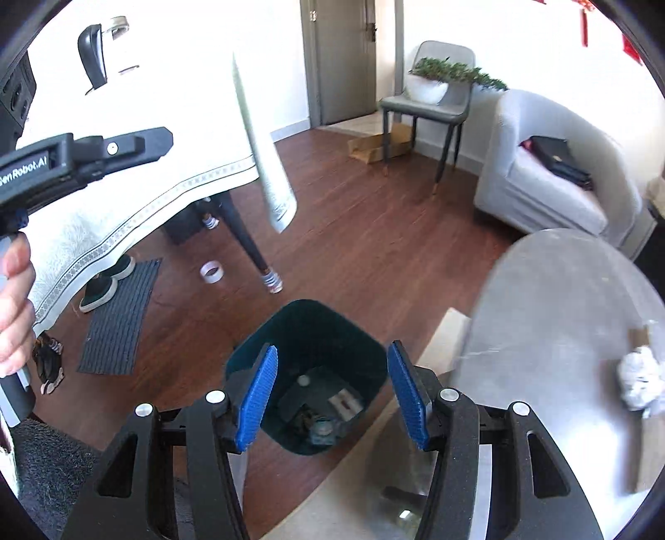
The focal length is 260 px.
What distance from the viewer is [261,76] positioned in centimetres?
134.5

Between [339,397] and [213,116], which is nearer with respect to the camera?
[213,116]

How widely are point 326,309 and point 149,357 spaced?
2.207 ft

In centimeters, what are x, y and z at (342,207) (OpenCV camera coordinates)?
(4.6, -32.5, 110.2)

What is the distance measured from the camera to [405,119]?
140.3 cm

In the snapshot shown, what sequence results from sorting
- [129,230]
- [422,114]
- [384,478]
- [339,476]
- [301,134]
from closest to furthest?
[129,230]
[384,478]
[339,476]
[422,114]
[301,134]

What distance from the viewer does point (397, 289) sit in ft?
2.610

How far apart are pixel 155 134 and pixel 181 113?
0.994 ft

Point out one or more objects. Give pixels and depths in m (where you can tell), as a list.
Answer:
- paper ball [640,382]
- pale rug [449,337]: 0.673 m
- dark green trash bin [316,328]: 0.503 m

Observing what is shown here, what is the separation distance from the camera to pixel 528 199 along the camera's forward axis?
69.7 centimetres

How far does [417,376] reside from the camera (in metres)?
0.084

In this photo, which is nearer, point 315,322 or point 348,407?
point 315,322

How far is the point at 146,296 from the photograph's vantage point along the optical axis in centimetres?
82.9

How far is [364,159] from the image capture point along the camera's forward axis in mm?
1406

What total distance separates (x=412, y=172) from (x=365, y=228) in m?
0.602

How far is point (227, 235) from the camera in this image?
3.360ft

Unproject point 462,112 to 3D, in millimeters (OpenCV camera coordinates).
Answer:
(619, -794, 895)

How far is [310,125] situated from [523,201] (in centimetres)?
185.4
